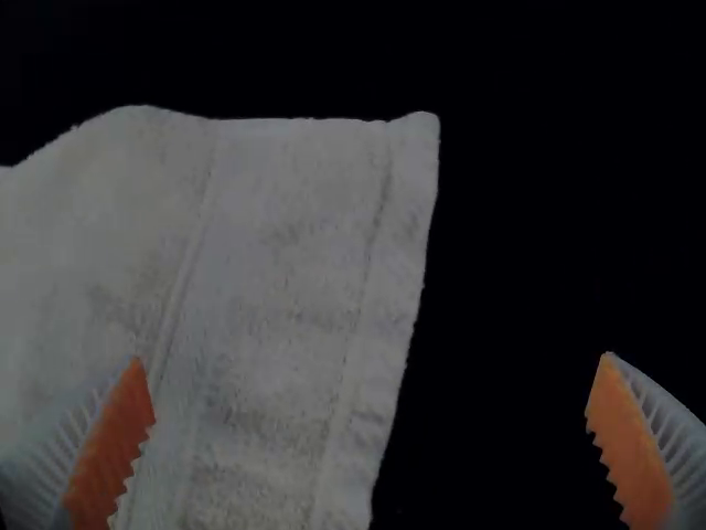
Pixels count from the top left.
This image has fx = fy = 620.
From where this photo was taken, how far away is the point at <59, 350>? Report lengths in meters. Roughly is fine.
The depth is 0.21 m.
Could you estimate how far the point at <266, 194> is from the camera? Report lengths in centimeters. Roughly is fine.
Roughly 22 cm.
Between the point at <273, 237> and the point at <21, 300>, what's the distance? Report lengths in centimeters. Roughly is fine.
About 11 cm apart.
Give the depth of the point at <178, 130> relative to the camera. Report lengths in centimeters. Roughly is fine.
About 24 cm.
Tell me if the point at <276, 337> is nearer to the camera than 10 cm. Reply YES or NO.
NO.
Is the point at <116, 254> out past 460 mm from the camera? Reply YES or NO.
NO.
